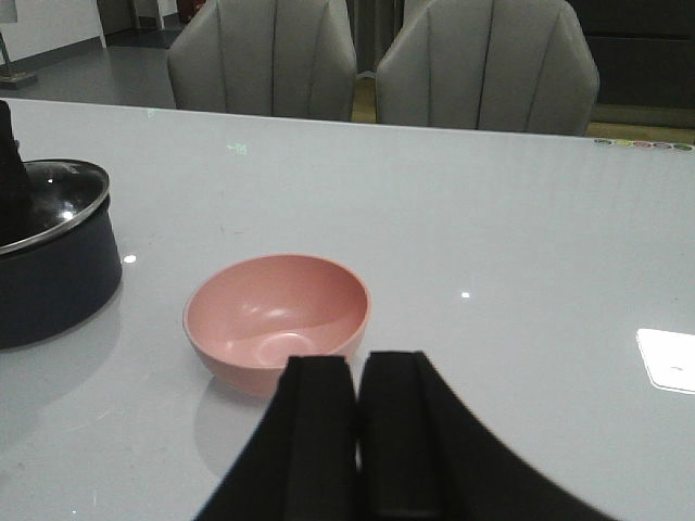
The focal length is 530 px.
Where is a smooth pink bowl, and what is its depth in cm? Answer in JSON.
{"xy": [277, 315], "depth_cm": 44.2}
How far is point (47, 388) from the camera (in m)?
0.397
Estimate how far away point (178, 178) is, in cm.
71.5
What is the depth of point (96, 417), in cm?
37.4
